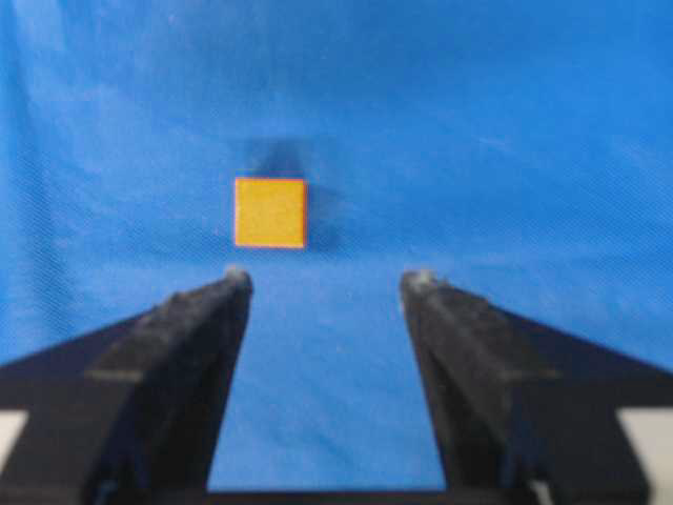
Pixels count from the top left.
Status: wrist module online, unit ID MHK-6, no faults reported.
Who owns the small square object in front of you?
I can't tell from the photo who owns it.

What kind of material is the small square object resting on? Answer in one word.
Fabric

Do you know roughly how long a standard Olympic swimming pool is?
About 50 metres.

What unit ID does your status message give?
The unit ID is MHK-6.

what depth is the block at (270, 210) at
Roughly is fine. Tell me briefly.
254 millimetres, roughly.

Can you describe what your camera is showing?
A small orange-yellow square block sits on a blue fabric surface, with two dark gripper fingers reaching in from the bottom of the view.

